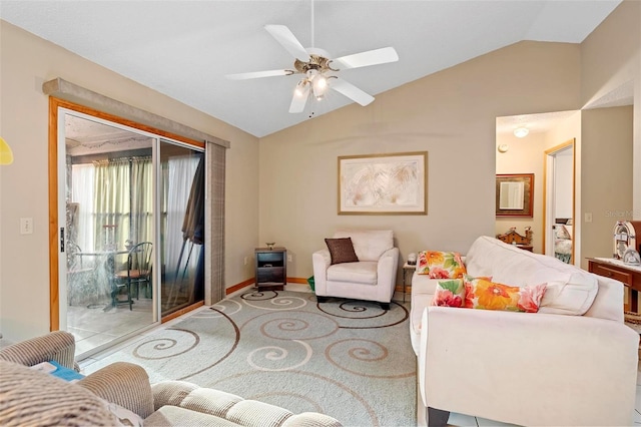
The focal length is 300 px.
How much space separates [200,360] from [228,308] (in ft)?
4.19

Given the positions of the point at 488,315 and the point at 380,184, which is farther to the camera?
the point at 380,184

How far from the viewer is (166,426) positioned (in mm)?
866

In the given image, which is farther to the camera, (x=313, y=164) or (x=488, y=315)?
(x=313, y=164)

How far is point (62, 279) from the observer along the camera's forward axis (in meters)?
2.24

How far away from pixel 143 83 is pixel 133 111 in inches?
14.7

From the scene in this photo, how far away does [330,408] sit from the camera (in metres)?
1.80

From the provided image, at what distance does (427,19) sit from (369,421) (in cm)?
338

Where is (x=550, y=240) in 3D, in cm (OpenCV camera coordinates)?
(370, 43, 480)

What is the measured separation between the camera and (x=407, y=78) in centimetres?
416

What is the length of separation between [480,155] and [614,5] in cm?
184

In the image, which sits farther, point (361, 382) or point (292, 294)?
point (292, 294)

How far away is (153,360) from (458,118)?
14.5ft

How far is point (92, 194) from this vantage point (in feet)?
8.45

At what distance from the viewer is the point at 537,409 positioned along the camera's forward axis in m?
1.50

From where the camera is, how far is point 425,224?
4.27m

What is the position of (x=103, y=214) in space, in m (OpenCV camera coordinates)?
(-1.94, 0.00, 2.67)

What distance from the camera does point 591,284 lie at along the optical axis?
5.03 ft

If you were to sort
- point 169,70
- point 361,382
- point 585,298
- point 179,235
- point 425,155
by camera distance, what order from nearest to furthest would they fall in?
1. point 585,298
2. point 361,382
3. point 169,70
4. point 179,235
5. point 425,155

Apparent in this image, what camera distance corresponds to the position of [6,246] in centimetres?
191

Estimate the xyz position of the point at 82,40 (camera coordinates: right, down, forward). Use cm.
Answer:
(-173, -126, 217)

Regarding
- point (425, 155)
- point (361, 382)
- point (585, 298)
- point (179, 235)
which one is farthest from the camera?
point (425, 155)

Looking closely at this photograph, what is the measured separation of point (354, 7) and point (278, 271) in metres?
3.42
